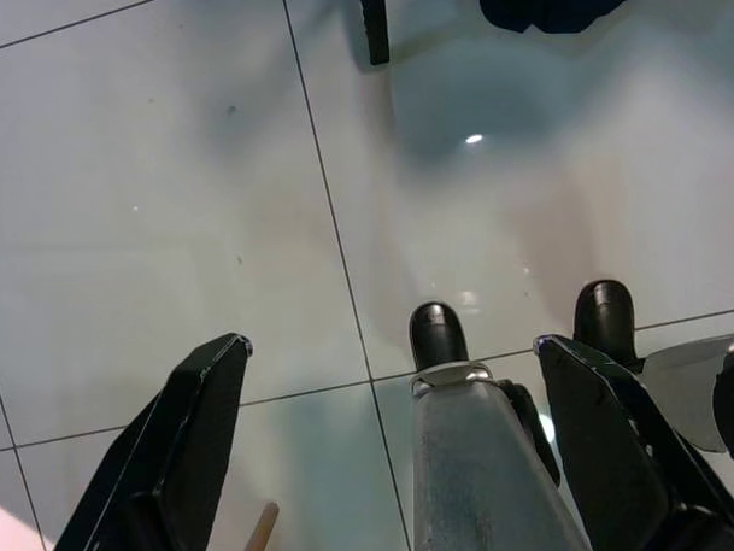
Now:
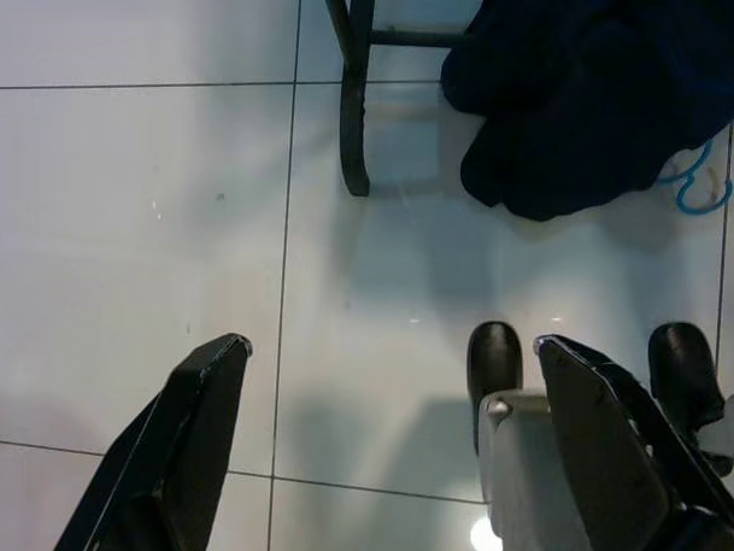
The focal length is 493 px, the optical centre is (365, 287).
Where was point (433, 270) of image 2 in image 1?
[480, 118]
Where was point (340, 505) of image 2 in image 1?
hidden
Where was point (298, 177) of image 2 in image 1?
[309, 64]
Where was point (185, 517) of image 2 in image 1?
on the gripper
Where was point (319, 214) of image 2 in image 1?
[344, 96]
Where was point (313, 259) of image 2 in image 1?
[351, 146]
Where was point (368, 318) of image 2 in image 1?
[427, 190]
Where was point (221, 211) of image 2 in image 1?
[235, 127]
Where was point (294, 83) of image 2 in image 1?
out of view
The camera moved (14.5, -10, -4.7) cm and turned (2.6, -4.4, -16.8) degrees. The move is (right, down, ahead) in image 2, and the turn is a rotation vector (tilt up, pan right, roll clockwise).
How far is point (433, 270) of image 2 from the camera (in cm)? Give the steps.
Match in image 1: (480, 118)
Lens distortion: small
Corrected for the turn = (480, 118) rotated by (-2.6, 4.4, 16.8) degrees = (560, 185)
Parallax in x = 560 - 433 = 127 px
Pixels from centre = 560 - 365 = 195 px
Depth = (focal length × move right - pixels from centre × move ahead) / parallax = (493 × 14.5 - 195 × (-4.7)) / 127 = (7148.5 - (-916.5)) / 127 = 8065 / 127 = 63.5 cm
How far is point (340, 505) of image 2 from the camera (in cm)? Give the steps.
Match in image 1: hidden, so can't triangulate
Depth by eye ≈ 66.4 cm
